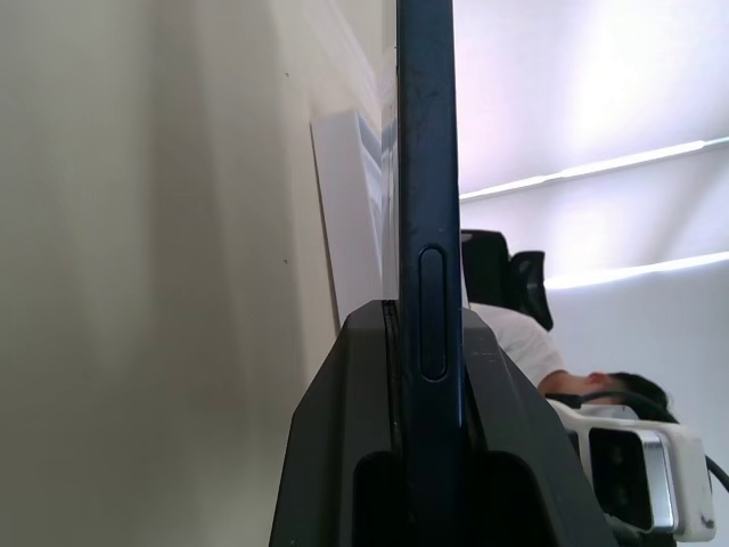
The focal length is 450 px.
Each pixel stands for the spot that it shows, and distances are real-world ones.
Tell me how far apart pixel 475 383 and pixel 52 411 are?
6.9 centimetres

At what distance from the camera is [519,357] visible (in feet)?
3.376

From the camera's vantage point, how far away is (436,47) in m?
0.070

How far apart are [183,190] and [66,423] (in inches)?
2.54

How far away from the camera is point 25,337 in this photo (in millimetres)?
72

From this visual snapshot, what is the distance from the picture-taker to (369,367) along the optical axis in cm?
7.2

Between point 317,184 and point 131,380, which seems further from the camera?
point 317,184

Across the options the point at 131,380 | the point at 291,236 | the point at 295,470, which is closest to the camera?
the point at 295,470

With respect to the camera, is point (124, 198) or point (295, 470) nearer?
point (295, 470)

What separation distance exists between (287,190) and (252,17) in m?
0.070

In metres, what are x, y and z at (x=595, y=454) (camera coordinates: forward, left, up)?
(0.223, -0.118, -0.092)

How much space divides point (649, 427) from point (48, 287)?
0.794ft

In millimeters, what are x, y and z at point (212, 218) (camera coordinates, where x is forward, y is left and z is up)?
(128, 43, 16)

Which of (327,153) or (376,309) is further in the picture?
(327,153)

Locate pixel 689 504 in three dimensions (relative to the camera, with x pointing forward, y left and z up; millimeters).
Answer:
(193, -144, -102)

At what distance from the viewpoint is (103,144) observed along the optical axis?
96 mm

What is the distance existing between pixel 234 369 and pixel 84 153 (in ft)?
0.213

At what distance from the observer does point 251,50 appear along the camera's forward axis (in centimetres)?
17.1

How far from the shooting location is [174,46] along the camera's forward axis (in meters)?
0.127

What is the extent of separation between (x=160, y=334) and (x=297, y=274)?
7.8cm

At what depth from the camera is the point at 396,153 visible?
7.2 cm

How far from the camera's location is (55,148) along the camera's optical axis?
0.277 ft

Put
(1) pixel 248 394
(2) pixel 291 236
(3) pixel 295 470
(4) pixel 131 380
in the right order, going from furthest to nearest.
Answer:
1. (2) pixel 291 236
2. (1) pixel 248 394
3. (4) pixel 131 380
4. (3) pixel 295 470
